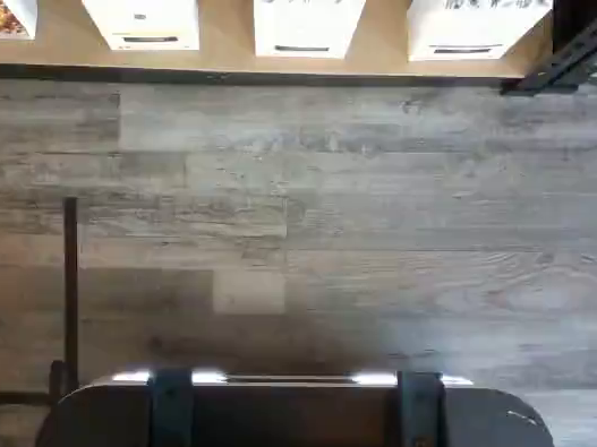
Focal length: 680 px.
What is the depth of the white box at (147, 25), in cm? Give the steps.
Physical size ≈ 12.4 cm
Edges: (96, 25), (197, 25)
Apparent size = 197 - 96 = 101 px
Distance = focal length · physical size / apparent size = 680 · 12.4 / 101 = 83.5 cm
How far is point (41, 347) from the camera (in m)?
1.00
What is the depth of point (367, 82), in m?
0.97
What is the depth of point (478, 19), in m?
0.79
